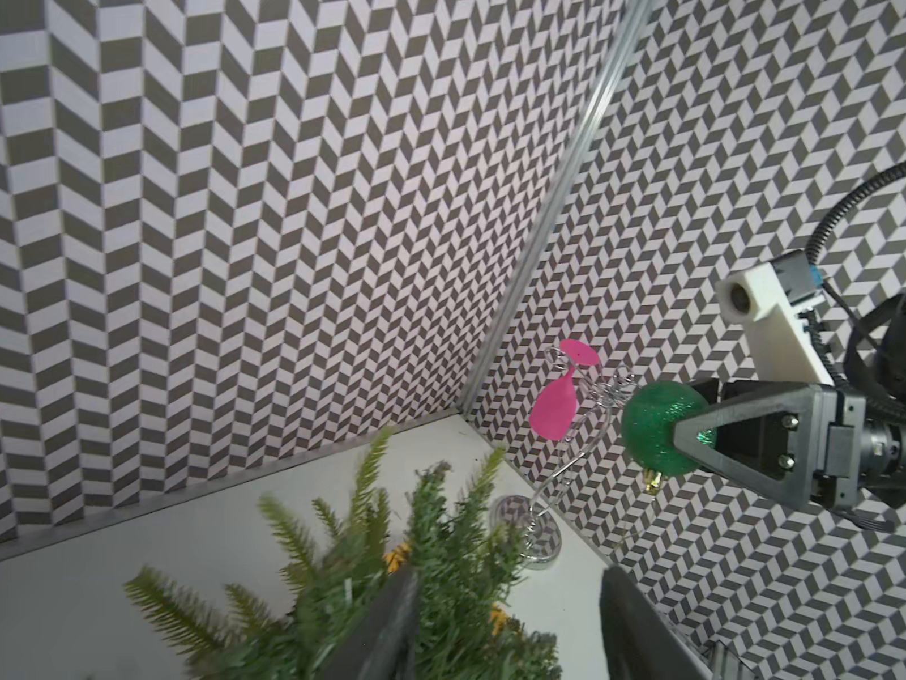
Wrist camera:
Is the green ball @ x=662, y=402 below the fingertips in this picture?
No.
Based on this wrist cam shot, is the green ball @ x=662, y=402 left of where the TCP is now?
No.
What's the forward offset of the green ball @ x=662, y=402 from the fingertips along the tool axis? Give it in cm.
12.3
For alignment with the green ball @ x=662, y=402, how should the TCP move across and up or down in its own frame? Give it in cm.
10.3 right, 3.3 down
